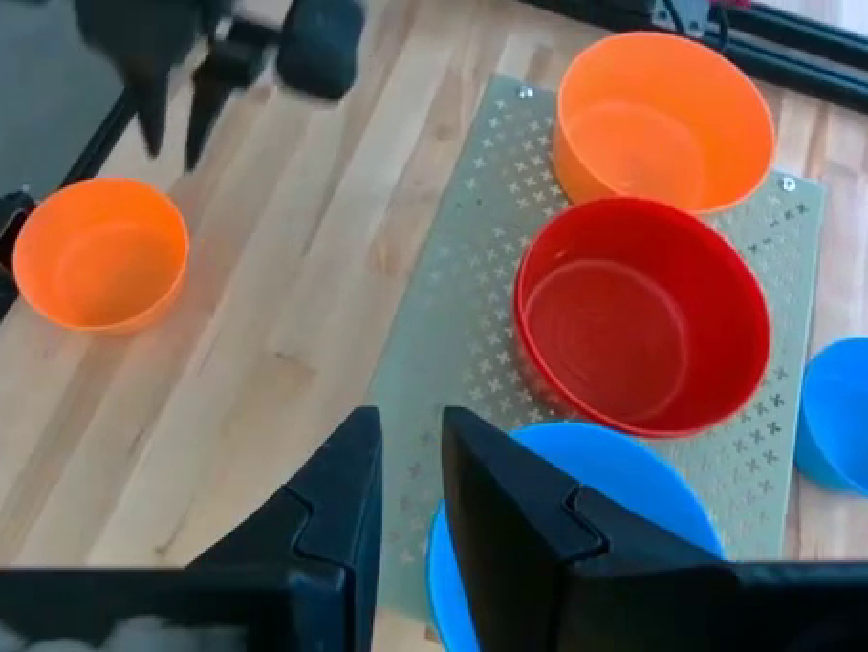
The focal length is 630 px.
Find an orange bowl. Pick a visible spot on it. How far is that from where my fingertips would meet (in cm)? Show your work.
Where the fingertips would meet: pixel (425, 442), depth ≈ 10.9 cm
Orange bowl: pixel (98, 255), depth ≈ 47.5 cm
Forward = object depth - fingertip depth = 47.5 - 10.9 = 36.6 cm
Right of the fingertips ≈ -21.4 cm
Down from the fingertips ≈ -8.0 cm
Total distance = sqrt(forward^2 + right^2 + down^2) = sqrt(36.6^2 + (-21.4)^2 + (-8.0)^2) = 43.1 cm
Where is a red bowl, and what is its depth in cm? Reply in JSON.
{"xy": [639, 297], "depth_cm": 33.2}
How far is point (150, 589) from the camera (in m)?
0.04
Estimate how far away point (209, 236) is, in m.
0.49
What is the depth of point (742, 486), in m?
0.31
